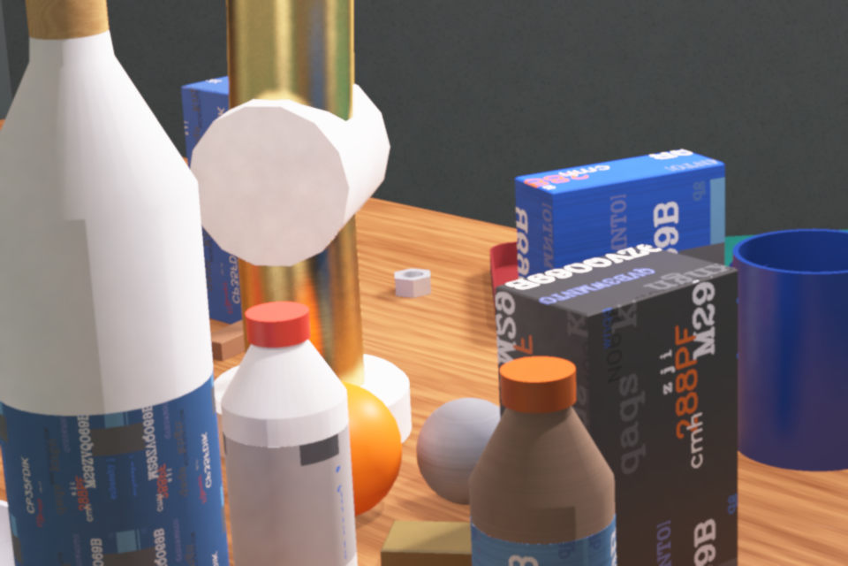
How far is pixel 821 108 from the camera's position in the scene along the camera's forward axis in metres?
3.676

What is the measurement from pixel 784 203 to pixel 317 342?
2.766 meters

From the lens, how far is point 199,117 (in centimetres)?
131.0

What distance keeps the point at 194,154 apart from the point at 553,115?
2.655 m

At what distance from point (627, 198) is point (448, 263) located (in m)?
0.547

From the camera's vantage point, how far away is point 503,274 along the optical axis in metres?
1.417

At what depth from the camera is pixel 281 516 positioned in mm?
900

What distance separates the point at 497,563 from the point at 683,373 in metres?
0.147

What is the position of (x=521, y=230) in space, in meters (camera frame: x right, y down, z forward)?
(0.048, -0.026, 0.937)

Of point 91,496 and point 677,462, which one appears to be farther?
point 677,462

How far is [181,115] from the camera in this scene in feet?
11.870

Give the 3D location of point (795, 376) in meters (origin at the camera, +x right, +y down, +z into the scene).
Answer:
(0.200, 0.050, 1.030)

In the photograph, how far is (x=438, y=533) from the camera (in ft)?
3.062

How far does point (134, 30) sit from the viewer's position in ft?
11.705

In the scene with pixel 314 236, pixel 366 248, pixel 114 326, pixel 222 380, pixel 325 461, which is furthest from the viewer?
pixel 366 248

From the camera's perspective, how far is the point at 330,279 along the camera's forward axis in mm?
1069

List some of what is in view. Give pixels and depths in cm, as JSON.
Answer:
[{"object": "bottle", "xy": [541, 477], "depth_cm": 74.9}, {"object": "mug", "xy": [793, 348], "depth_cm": 102.6}]

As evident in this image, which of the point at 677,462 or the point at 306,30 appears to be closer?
the point at 677,462
